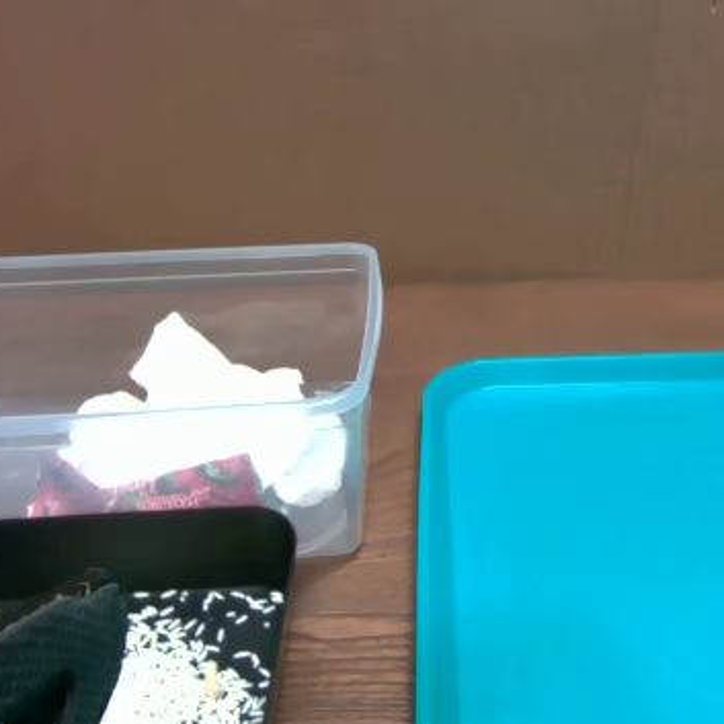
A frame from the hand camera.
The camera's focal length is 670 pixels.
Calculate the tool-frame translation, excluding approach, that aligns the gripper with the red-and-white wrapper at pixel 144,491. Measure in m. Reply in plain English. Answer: To line the gripper up with the red-and-white wrapper at pixel 144,491 in its own frame, it should move 0.128 m left and 0.098 m down.
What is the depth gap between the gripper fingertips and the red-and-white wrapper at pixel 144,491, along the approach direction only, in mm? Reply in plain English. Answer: The fingertips would come level with the red-and-white wrapper at pixel 144,491 after a forward move of 161 mm.
